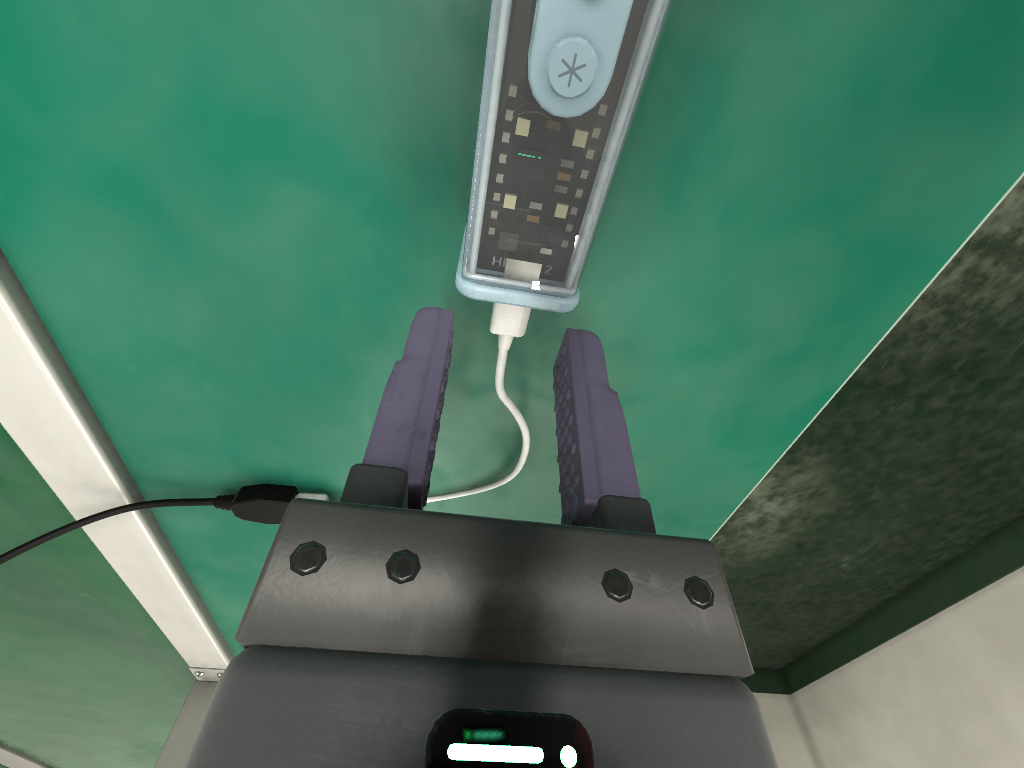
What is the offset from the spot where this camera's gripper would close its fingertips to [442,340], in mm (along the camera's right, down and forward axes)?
(-16, 2, -17)

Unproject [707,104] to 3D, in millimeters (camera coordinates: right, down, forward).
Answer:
(54, -77, 123)

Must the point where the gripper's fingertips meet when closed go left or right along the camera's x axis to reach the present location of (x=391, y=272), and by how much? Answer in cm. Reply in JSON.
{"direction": "left", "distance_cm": 4.0}

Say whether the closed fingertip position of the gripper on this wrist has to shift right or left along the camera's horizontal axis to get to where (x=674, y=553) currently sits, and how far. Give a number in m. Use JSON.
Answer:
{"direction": "right", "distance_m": 0.028}

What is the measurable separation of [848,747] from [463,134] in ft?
9.944

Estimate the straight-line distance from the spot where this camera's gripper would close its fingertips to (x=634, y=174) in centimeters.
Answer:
6.4

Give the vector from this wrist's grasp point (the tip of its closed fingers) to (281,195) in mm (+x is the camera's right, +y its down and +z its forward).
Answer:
(-70, -46, 8)

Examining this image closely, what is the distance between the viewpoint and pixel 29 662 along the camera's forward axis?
38.5 cm

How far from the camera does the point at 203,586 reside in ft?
0.987

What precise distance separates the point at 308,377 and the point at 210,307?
0.042 m

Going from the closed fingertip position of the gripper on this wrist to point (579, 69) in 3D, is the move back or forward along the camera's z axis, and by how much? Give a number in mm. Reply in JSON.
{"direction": "back", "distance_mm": 53}

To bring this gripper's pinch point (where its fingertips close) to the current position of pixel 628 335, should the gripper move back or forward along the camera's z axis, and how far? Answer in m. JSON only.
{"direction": "forward", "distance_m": 0.041}

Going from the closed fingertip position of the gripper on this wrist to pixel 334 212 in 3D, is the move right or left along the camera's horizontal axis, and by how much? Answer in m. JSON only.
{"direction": "left", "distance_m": 0.055}

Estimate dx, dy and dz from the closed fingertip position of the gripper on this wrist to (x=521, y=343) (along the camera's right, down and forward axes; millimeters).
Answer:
(5, -3, 44)

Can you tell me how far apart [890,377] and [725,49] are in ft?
4.550

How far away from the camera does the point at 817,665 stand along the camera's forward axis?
7.396 feet

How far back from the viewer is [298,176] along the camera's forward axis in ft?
0.441

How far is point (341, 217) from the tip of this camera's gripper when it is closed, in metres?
0.068

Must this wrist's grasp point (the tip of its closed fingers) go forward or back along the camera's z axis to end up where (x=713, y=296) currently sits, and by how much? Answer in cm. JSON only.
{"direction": "forward", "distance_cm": 3.1}

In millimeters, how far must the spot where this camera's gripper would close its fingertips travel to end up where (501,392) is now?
33
